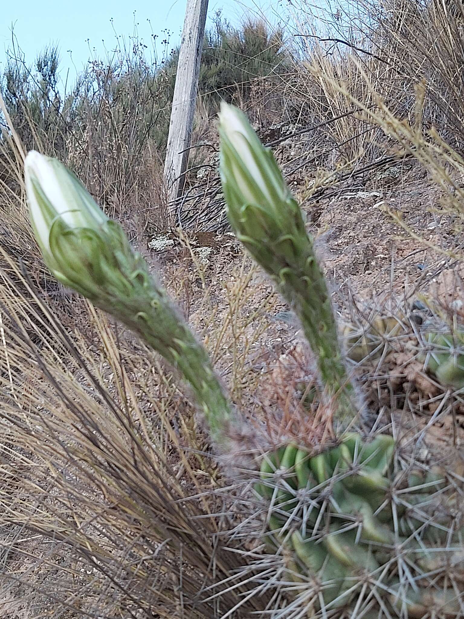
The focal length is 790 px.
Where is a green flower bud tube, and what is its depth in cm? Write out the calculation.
Location: (281, 247)
Edge pixels: (221, 106), (352, 418)
Size in pixels = sqrt((352 - 221)^2 + (418 - 106)^2) = 338 px
Physical size: about 16.0 cm
Depth = focal length * physical size / size in pixels = 790 * 16.0 / 338 = 37.4 cm
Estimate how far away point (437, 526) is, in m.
0.401
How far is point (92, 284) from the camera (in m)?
0.375
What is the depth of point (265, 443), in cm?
43.6
